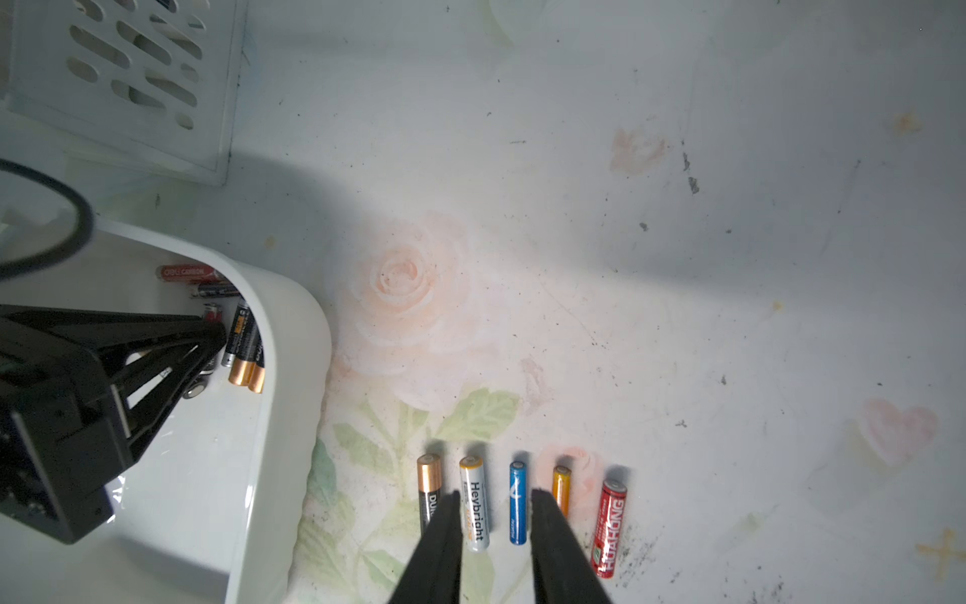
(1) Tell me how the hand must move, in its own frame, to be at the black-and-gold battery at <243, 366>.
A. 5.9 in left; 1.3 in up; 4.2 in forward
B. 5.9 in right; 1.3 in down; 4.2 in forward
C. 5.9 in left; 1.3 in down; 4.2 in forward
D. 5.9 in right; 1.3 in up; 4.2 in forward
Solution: C.
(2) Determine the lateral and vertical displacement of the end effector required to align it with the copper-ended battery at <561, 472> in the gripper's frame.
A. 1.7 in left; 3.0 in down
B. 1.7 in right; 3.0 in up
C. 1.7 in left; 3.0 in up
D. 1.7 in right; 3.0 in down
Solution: D.
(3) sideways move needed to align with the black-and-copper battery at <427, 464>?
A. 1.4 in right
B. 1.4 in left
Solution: B.
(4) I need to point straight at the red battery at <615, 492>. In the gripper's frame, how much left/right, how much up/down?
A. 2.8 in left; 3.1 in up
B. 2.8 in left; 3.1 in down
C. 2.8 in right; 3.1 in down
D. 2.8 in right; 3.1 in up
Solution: C.
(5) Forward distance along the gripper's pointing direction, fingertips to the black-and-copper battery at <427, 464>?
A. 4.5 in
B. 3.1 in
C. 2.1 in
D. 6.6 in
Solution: B.
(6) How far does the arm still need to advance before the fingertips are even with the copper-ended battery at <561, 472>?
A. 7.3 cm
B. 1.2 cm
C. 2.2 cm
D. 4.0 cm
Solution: A.
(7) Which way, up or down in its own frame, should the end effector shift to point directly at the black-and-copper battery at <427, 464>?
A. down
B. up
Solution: A.
